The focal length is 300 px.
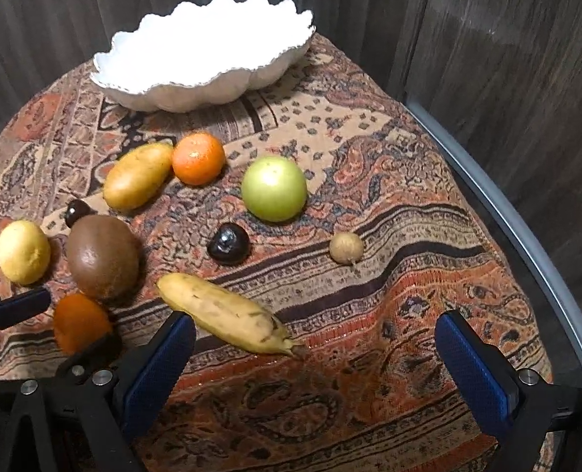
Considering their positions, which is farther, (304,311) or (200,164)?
(200,164)

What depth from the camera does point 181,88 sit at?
23.2 centimetres

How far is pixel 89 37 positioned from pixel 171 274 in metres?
0.586

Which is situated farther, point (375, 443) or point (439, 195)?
point (439, 195)

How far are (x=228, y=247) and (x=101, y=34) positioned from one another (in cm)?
58.8

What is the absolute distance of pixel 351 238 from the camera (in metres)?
0.210

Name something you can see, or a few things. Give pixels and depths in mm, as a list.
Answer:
- banana [224,313]: 182 mm

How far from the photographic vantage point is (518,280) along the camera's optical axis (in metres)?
0.304

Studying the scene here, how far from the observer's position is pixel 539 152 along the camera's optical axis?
229mm

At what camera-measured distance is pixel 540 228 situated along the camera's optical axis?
26.3 cm

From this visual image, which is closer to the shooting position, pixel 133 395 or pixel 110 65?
pixel 133 395

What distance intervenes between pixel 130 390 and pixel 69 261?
15.3 centimetres

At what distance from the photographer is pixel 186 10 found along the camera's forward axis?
349 mm

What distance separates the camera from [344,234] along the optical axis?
0.213m

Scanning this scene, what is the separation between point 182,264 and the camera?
22.3 centimetres

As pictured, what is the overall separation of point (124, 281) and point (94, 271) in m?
0.022

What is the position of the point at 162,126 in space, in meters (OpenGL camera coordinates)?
(-0.143, 0.117, -0.295)

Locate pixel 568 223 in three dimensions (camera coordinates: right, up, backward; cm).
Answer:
(29.1, 1.0, -22.0)
